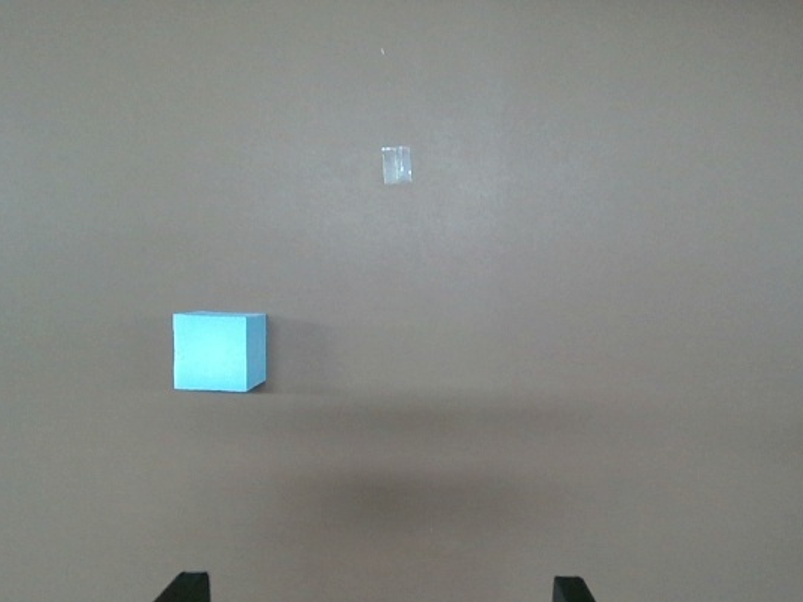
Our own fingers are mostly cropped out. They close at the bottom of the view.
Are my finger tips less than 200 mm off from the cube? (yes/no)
No

